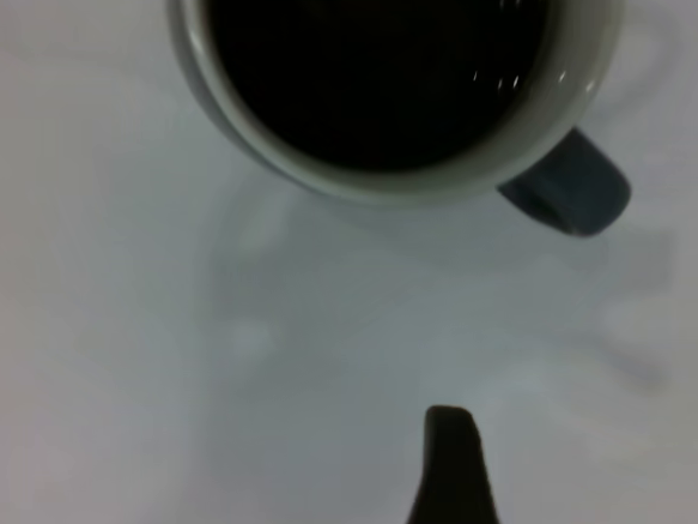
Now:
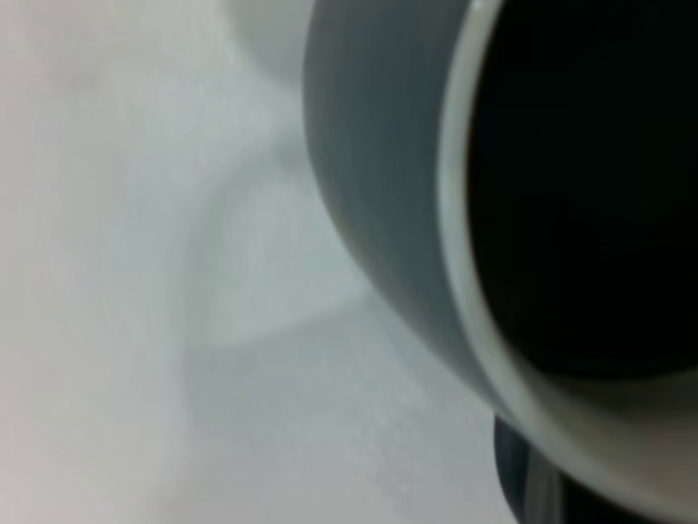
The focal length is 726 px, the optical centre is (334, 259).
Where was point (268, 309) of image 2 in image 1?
[169, 138]
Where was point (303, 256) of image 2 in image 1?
[174, 86]
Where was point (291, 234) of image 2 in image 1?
[157, 74]
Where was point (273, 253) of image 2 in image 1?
[151, 94]
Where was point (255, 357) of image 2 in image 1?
[178, 178]
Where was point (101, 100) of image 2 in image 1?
out of view
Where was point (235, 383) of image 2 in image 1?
[173, 203]
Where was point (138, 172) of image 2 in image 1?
[28, 73]
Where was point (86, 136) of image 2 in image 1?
out of view
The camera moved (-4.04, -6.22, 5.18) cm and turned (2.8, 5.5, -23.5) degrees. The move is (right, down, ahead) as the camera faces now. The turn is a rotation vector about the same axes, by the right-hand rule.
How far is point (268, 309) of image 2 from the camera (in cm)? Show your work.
Same point in image 1: (169, 138)
Lens distortion: small
Corrected for the turn = (169, 138) rotated by (-2.8, -5.5, 23.5) degrees = (154, 100)
Shift in y = 100 - 309 = -209 px
Pixels from centre = 100 - 259 = -159 px
Depth = (focal length * move down - pixels from centre * move ahead) / shift = (726 * (-6.22) - (-159) * 5.18) / (-209) = (-4515.72 - (-823.62)) / (-209) = -3692.1 / (-209) = 17.7 cm
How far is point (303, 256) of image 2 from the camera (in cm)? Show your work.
Same point in image 1: (174, 86)
Lens distortion: small
Corrected for the turn = (174, 86) rotated by (-2.8, -5.5, 23.5) degrees = (180, 55)
Shift in y = 55 - 256 = -201 px
Pixels from centre = 55 - 259 = -204 px
Depth = (focal length * move down - pixels from centre * move ahead) / shift = (726 * (-6.22) - (-204) * 5.18) / (-201) = (-4515.72 - (-1056.72)) / (-201) = -3459 / (-201) = 17.2 cm
